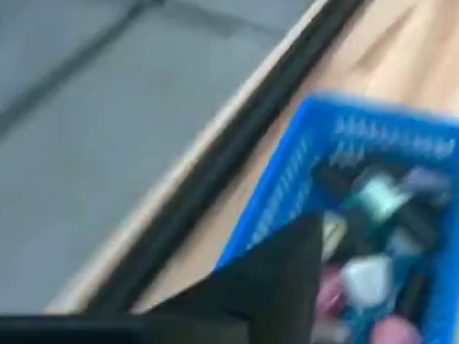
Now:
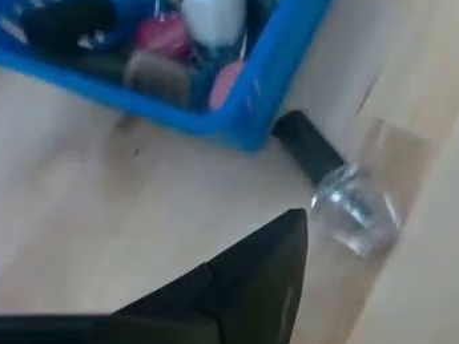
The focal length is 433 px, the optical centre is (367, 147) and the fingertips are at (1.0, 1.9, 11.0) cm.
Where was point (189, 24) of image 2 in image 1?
[344, 292]
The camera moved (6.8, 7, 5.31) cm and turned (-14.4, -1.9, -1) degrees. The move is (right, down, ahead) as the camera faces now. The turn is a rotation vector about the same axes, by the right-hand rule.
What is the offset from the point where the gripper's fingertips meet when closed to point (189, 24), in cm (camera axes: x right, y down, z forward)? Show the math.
Same point in image 1: (344, 292)
Lens distortion: small
Without the rotation = (344, 292) rotated by (14.4, 1.9, 1) degrees = (358, 178)
Parallax in x = 358 - 189 = 169 px
Pixels from centre = 358 - 367 = -9 px
Depth = (focal length * move right - pixels from centre * move ahead) / parallax = (433 * 6.8 - (-9) * 5.31) / 169 = (2944.4 - (-47.79)) / 169 = 2992.19 / 169 = 17.7 cm
Right of the camera = (x - centre x) * depth / focal length = (189 - 367) * 17.7 / 433 = -7.3 cm
Down from the camera = (y - centre y) * depth / focal length = (24 - 147) * 17.7 / 433 = -5.0 cm
From the fingertips = (right, down, depth) - fingertips = (-7.3, -5.0, 17.7) - (1.0, 1.9, 11.0) = (-8.3, -6.9, 6.7) cm
Is that point where the fingertips would close? no
